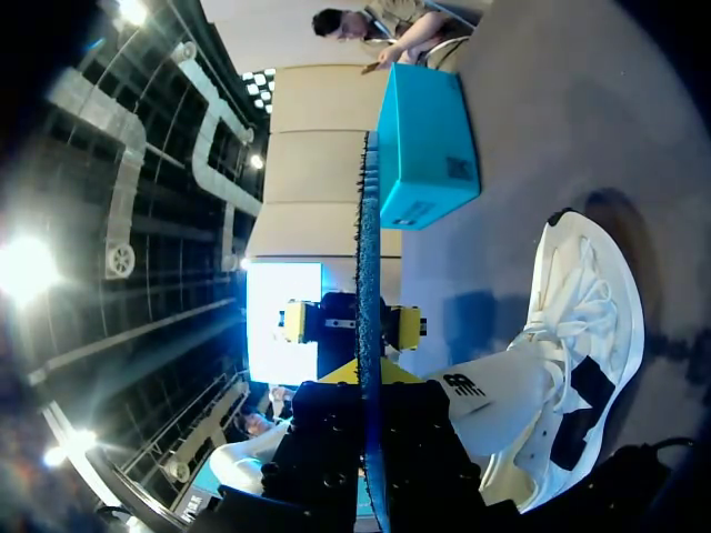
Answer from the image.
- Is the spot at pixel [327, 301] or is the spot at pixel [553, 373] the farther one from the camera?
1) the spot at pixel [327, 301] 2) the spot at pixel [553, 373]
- 1
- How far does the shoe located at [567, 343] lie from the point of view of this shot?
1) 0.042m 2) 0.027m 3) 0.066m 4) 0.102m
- 4
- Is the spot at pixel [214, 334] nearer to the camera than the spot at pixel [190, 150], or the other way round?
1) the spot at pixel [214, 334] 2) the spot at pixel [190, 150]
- 2
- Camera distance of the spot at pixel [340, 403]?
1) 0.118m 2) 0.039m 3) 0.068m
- 3
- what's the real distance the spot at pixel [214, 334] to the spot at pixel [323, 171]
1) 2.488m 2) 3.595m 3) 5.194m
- 3
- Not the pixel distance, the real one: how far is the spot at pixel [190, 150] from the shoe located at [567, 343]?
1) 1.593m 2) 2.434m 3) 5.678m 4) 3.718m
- 3
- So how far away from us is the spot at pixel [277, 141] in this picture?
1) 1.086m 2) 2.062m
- 2
